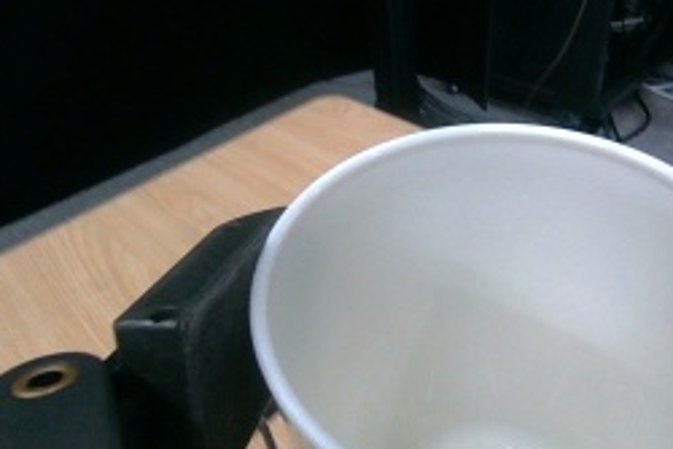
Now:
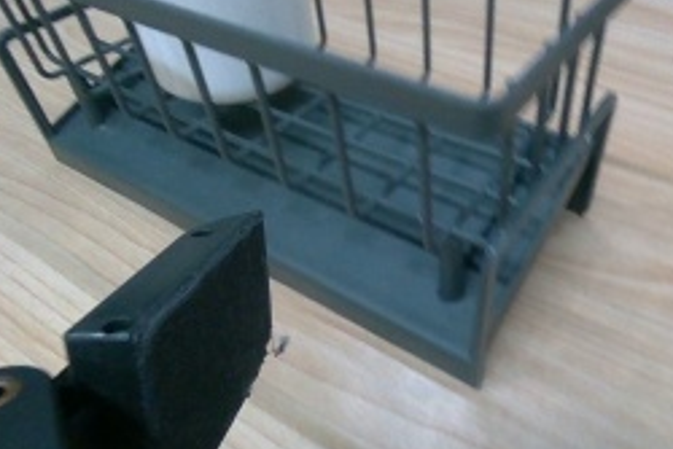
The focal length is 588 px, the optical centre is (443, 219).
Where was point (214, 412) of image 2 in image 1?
on the gripper
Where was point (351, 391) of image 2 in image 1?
out of view
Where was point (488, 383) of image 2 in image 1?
out of view
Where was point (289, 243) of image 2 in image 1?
out of view
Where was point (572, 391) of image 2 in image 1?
out of view
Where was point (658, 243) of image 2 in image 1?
out of view
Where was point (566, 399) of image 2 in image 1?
out of view
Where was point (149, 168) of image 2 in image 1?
out of view
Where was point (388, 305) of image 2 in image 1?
out of view
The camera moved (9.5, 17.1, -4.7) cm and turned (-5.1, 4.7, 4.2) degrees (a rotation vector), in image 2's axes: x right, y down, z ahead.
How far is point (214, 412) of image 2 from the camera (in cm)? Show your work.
Match in image 1: it moves with the camera, so can't triangulate
Estimated depth ≈ 7.5 cm
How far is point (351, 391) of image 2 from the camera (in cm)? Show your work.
Match in image 1: out of view, so can't triangulate
Estimated depth ≈ 18.6 cm
